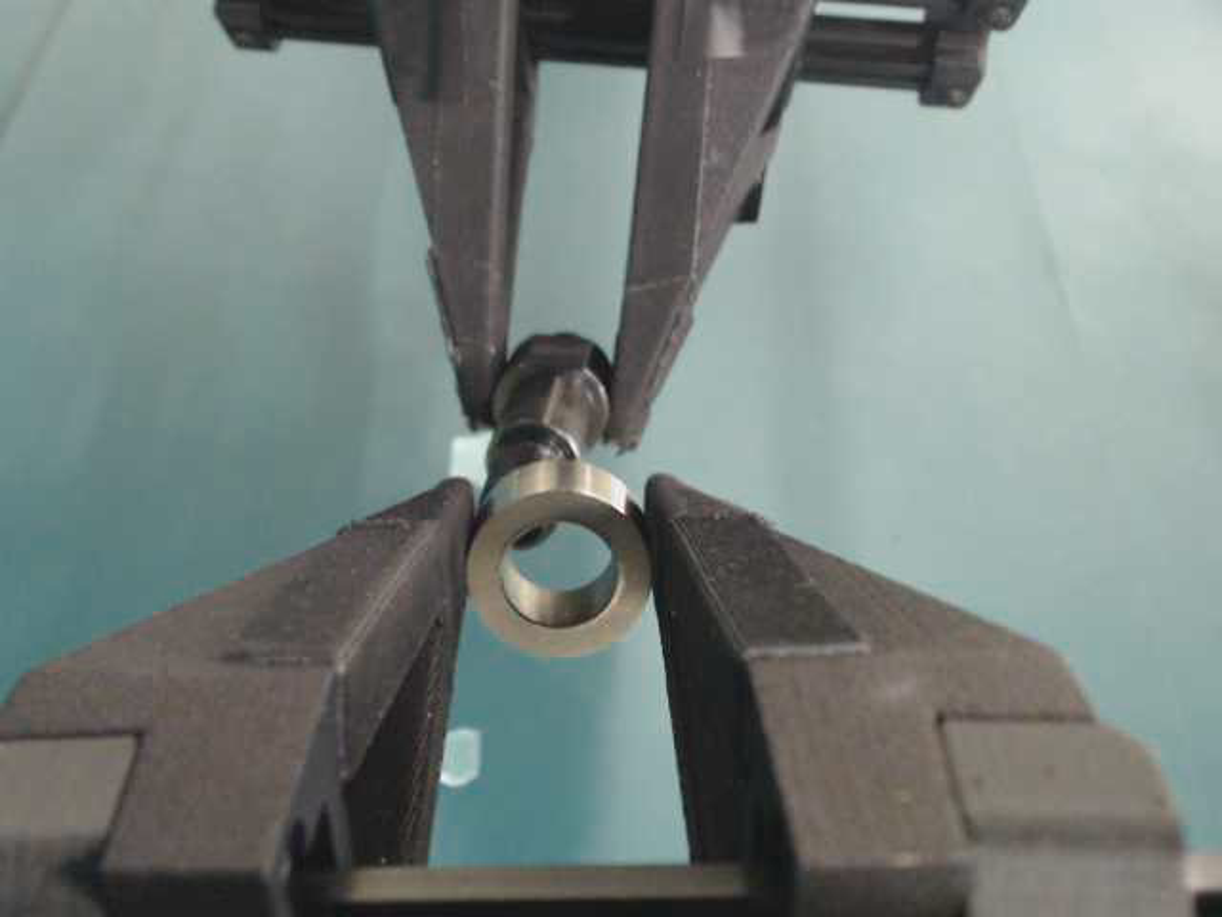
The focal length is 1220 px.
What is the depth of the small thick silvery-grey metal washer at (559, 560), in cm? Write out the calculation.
Real size ≈ 2.3 cm
Endpoints: (559, 461), (559, 656)
Apparent size = 656 - 461 = 195 px
Depth = focal length · real size / apparent size = 1220 · 2.3 / 195 = 14.4 cm
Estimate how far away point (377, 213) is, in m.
0.390
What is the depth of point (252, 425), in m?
0.331
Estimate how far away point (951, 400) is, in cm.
38.3
